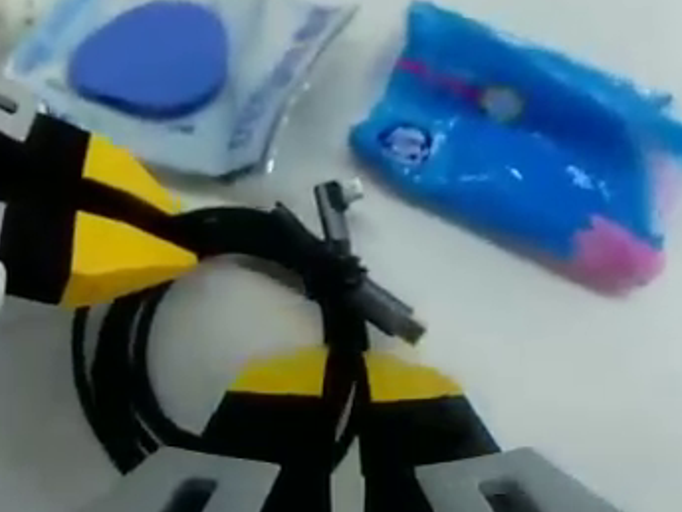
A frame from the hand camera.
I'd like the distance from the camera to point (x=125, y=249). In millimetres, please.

About 114 millimetres.

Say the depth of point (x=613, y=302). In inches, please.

About 5.4 inches.

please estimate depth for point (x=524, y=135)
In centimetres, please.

About 14.8 centimetres.

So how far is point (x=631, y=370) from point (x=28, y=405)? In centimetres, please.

About 24.2 centimetres.

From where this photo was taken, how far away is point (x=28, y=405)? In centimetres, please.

About 13.9 centimetres.

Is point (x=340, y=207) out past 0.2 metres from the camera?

No.

